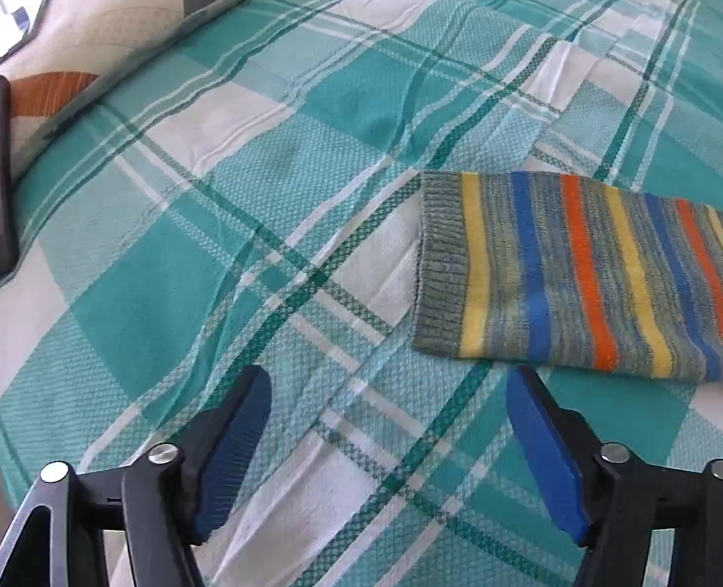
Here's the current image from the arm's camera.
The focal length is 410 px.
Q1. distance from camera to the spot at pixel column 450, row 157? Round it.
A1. Approx. 8 in

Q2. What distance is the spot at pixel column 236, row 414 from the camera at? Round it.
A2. Approx. 3 in

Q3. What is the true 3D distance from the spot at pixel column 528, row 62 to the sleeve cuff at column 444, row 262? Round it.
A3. Approx. 7 in

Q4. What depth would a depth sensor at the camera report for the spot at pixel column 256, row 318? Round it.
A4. Approx. 7 in

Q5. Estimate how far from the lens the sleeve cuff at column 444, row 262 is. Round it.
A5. Approx. 7 in

